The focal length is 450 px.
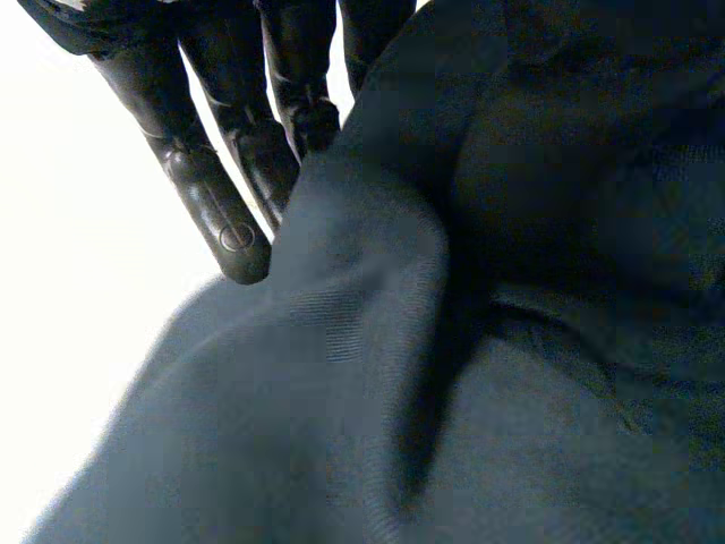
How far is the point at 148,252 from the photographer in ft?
1.429

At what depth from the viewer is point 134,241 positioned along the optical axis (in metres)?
0.434

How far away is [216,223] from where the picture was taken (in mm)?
116

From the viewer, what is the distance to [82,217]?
0.427 metres

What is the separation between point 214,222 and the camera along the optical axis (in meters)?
0.116

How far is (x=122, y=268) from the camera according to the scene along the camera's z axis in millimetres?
433
